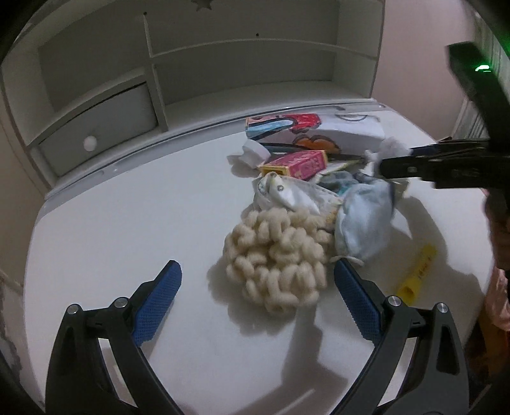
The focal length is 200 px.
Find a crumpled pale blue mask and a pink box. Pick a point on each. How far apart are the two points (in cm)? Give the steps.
Crumpled pale blue mask: pixel (363, 219), depth ≈ 11.3 cm
Pink box: pixel (296, 164), depth ≈ 15.7 cm
Offset in the image plane ≈ 5.7 cm
Depth offset = 15.7 − 11.3 = 4.4 cm
Distance = √(offset in the image plane² + depth offset²) = √(5.7² + 4.4²) = 7.2 cm
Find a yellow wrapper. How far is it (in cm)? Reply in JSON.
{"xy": [415, 276], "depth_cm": 11.3}
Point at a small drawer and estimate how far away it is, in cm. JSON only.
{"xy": [102, 127], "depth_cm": 21.5}
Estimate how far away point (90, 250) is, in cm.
14.2
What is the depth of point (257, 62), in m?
0.36
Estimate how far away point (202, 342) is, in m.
0.10
